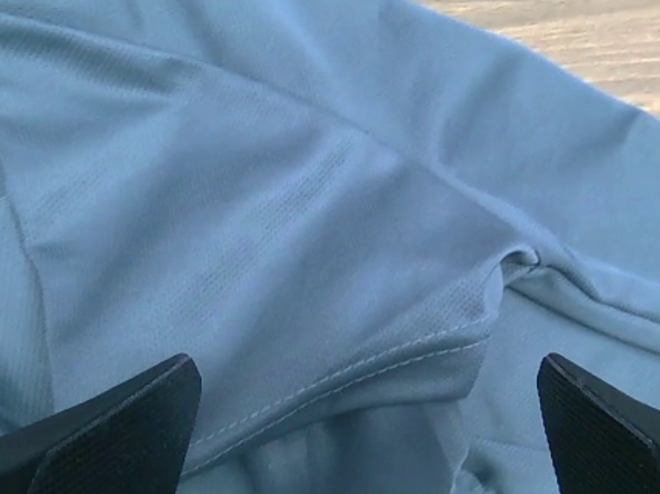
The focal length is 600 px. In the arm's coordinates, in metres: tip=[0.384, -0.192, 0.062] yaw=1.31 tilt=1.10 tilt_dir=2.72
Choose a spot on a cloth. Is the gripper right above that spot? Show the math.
Cloth: at (179, 139)
Spot straight below the gripper: (346, 374)
Gap right in the image ≈ -0.049 m
Gap up in the image ≈ 0.071 m
Image right, in the arm's axes = (cos(yaw), sin(yaw)) = (cos(1.31), sin(1.31)) = (0.258, 0.966)
Image up, in the arm's axes = (-sin(yaw), cos(yaw)) = (-0.966, 0.258)
Move = gap right × image right + gap up × image up = -0.049 × (0.258, 0.966) + 0.071 × (-0.966, 0.258) = (-0.081, -0.029) m
Target = tip + move = (0.384, -0.192) + (-0.081, -0.029) = (0.303, -0.221) m
Length of the move = √((-0.081)² + (-0.029)²) = 0.086 m
Lined up (within 0.02 m)? 0.086 ≥ 0.02, so no
